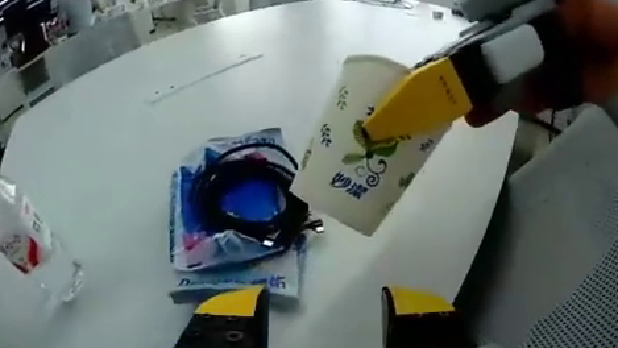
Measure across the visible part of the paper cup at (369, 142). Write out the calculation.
True size ≈ 5.7 cm
Edges: (320, 118), (420, 168)
Size in pixels = √((420 - 320)² + (168 - 118)²) = 112 px
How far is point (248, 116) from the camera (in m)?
0.414
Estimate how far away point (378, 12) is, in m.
1.135
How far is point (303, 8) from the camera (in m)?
1.164
